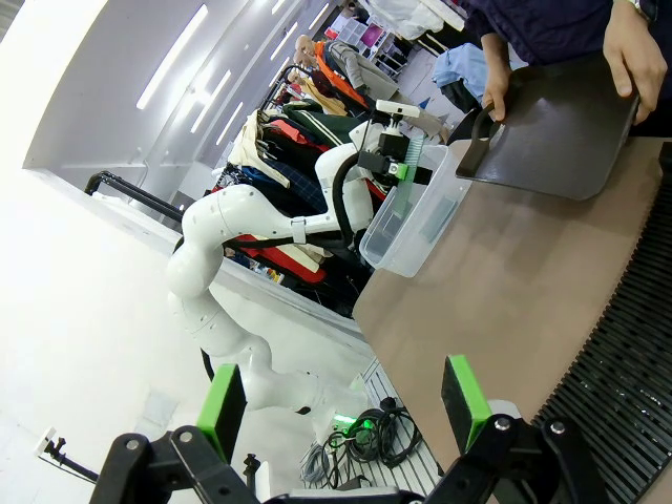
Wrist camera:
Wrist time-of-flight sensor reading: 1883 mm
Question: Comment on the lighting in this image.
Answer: Bright indoor lighting, with overexposed white areas

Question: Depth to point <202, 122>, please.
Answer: around 4.31 meters

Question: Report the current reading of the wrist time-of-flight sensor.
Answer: 1883 mm

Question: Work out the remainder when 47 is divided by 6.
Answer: 5

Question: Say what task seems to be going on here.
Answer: Handling a dark pan beside a robot arm

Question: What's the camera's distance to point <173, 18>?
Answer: around 2.15 meters

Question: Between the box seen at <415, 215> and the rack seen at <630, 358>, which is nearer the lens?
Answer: the rack

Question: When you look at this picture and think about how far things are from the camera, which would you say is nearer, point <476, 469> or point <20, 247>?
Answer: point <476, 469>

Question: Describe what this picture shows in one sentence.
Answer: A tilted view past a gripper's green-tipped fingers shows a white robot arm over a clear plastic bin on a brown table, a person holding a dark tray-like pan, and racks of clothes behind.

